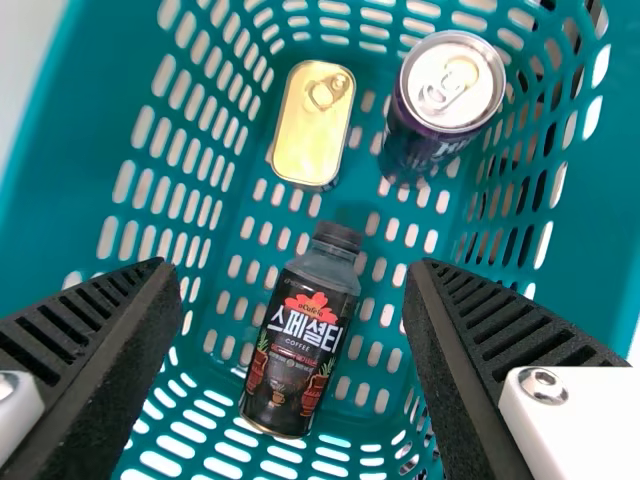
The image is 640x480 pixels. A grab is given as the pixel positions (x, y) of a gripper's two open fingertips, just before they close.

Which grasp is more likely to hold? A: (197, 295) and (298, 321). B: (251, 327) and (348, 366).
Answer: B

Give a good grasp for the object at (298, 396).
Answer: [[257, 304], [359, 341]]

